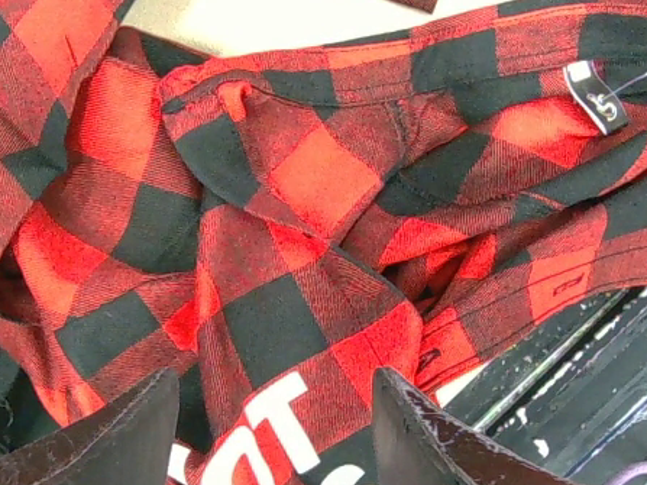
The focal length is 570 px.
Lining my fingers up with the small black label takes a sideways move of 138 mm right.
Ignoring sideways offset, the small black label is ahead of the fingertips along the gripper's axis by 145 mm.
